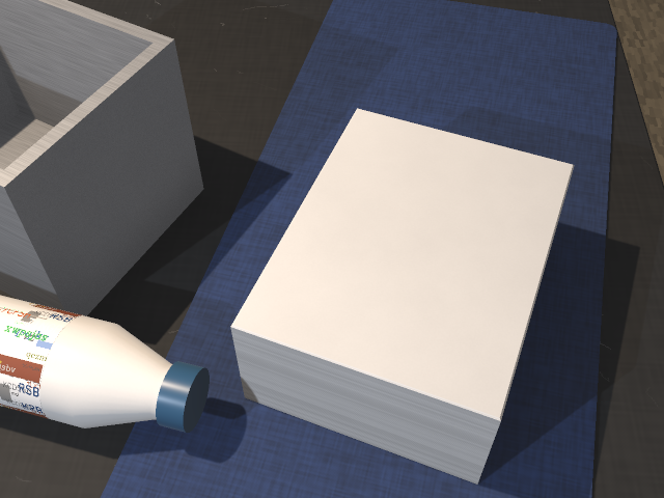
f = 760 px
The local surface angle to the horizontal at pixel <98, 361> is 23 degrees.
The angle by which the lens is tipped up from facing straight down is 39 degrees.
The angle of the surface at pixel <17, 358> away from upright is 61 degrees.
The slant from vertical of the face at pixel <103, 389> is 45 degrees.
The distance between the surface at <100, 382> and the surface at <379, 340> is 12.4 cm.
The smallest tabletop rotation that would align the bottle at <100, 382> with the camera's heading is 74 degrees.
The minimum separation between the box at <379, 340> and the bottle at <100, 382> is 1.5 cm.
